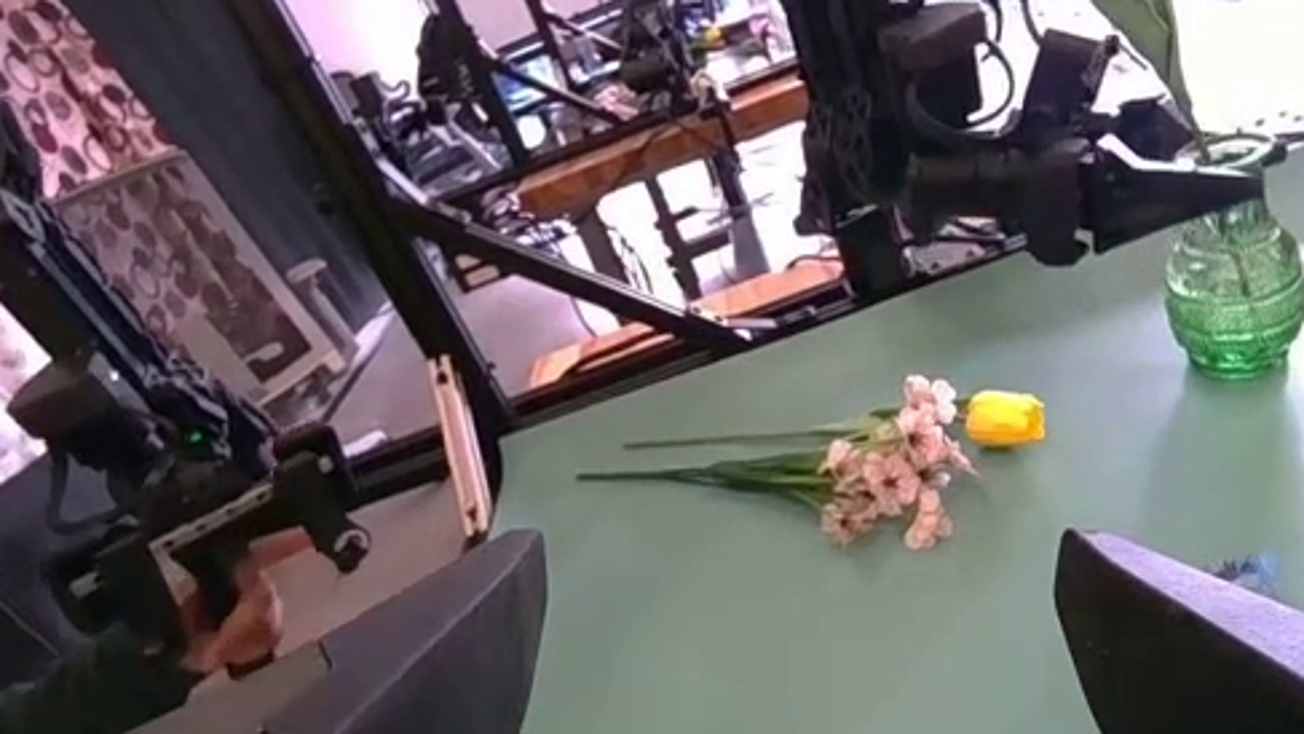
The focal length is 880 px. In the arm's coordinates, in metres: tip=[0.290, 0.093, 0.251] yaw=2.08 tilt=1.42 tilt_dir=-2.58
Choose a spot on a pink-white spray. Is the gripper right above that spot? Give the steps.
Pink-white spray: pixel (901, 462)
Going straight down, the gripper lands: below the picture
Gap right in the picture ≈ 0.006 m
Gap up in the picture ≈ 0.347 m
Picture right, in the arm's axes = (cos(yaw), sin(yaw)) = (cos(2.08), sin(2.08)) = (-0.487, 0.873)
Picture up, in the arm's axes = (-sin(yaw), cos(yaw)) = (-0.873, -0.487)
Move = gap right × picture right + gap up × picture up = 0.006 × (-0.487, 0.873) + 0.347 × (-0.873, -0.487) = (-0.306, -0.164) m
Target = tip + move = (0.290, 0.093) + (-0.306, -0.164) = (-0.016, -0.071) m
Length of the move = √((-0.306)² + (-0.164)²) = 0.347 m
Lined up (within 0.02 m)? 0.347 ≥ 0.02, so no
